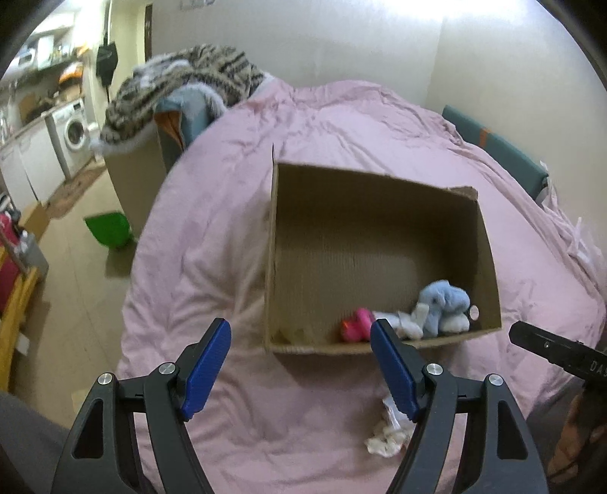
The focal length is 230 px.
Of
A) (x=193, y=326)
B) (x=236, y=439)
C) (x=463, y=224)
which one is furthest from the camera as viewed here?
(x=463, y=224)

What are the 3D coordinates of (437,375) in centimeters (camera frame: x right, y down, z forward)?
(4.8, 4.1, 6.4)

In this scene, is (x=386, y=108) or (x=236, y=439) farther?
(x=386, y=108)

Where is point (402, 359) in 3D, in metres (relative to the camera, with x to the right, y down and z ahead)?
(0.038, 0.038, 0.076)

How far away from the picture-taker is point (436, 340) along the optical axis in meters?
0.198

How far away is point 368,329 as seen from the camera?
243 mm

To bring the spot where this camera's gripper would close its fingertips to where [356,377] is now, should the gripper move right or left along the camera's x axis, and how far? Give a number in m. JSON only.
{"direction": "right", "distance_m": 0.063}

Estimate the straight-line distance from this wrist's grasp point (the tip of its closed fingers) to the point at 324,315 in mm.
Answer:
157

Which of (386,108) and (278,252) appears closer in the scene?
(278,252)

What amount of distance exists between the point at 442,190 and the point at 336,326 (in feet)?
0.718

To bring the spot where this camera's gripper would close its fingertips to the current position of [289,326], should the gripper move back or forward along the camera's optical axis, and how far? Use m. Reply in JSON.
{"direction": "forward", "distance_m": 0.141}

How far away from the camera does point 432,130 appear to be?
40.67 inches

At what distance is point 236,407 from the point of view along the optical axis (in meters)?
0.200

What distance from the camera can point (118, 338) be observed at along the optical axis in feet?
2.160

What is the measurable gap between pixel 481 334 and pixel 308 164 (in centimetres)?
27.3

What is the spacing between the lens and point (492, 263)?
22.7 cm

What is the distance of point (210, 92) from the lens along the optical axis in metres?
0.482

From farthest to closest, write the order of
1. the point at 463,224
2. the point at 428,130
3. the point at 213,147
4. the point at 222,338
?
the point at 428,130 → the point at 213,147 → the point at 463,224 → the point at 222,338

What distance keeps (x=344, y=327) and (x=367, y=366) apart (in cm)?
5.5

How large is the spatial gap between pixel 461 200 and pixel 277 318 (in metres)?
0.291

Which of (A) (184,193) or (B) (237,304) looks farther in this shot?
(A) (184,193)

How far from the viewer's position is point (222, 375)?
0.218 meters

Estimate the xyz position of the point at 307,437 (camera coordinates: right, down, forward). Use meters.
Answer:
(0.007, 0.182, 0.187)

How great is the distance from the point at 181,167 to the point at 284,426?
1.499 feet

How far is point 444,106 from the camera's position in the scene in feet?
3.981

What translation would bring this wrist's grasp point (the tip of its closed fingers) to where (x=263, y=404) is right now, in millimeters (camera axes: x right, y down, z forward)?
(-37, 112, 71)

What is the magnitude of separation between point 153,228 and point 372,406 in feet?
1.289
